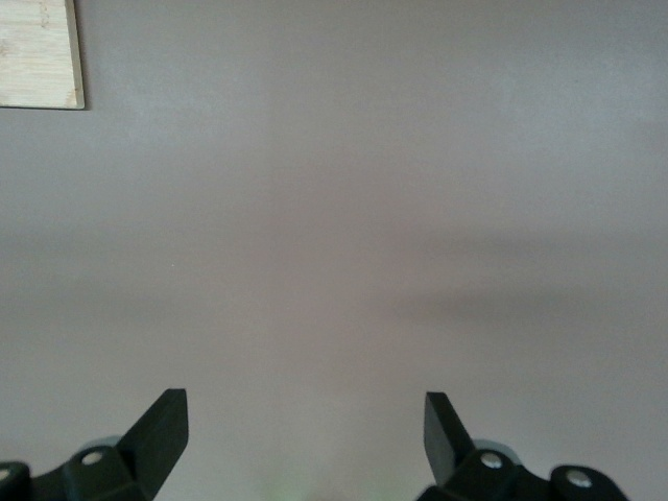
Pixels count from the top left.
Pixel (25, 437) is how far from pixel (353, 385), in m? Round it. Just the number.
0.52
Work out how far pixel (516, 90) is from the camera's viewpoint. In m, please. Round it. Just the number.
0.50
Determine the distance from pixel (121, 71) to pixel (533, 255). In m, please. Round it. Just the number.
0.59
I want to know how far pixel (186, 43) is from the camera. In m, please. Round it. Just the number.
0.49
